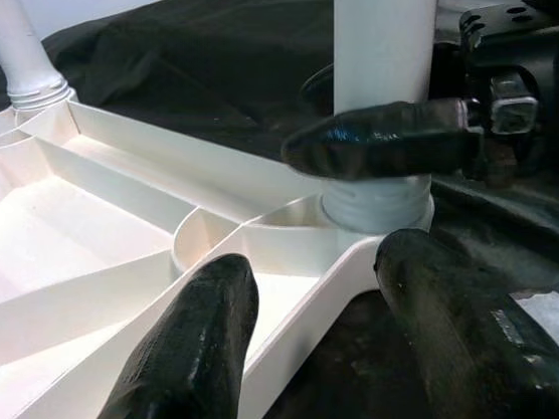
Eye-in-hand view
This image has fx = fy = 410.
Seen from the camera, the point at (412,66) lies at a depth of 0.147 metres.
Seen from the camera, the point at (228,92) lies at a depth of 0.372 metres.
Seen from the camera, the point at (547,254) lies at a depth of 0.193 metres.
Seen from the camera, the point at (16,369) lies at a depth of 0.172 metres.
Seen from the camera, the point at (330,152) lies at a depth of 0.148 metres.
